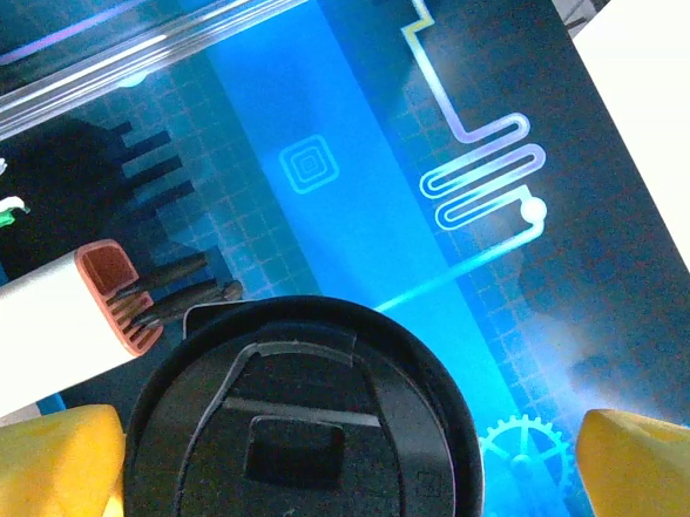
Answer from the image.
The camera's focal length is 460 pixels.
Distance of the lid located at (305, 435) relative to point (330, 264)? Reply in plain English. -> That's roughly 591 mm.
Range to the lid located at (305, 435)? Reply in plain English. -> Close to 97 mm.
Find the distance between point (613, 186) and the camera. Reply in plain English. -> Point (613, 186) sits about 699 mm away.
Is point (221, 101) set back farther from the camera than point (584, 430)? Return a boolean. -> true
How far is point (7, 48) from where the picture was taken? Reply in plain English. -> Roughly 583 mm.
